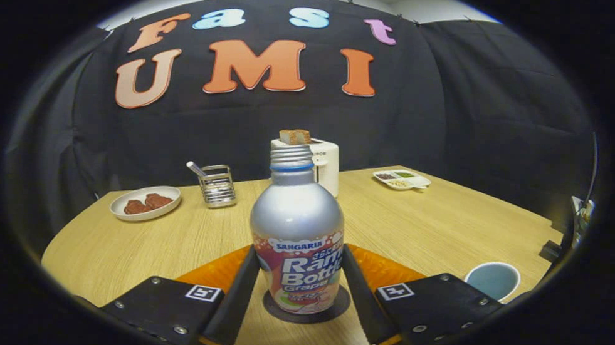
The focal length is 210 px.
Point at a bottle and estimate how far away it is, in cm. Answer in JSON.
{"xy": [296, 215], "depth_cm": 10.8}
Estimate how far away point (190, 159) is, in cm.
63.7
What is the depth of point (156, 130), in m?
0.58
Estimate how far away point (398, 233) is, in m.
0.31
